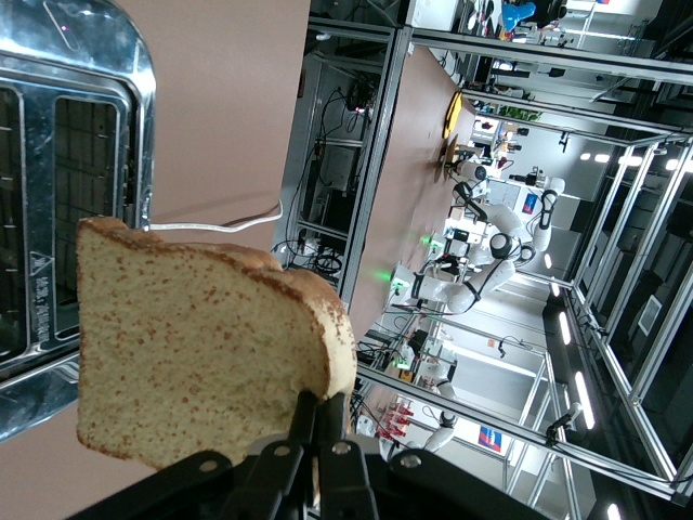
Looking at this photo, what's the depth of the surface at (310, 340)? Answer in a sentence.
I'd estimate 14.7 cm.
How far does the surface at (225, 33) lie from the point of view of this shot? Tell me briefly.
Roughly 54.3 cm.
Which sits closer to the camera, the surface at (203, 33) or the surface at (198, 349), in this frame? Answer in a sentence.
The closer one is the surface at (198, 349).
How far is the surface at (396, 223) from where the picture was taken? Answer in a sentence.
The depth is 178.8 cm.
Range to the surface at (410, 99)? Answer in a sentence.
Its depth is about 145.4 cm.
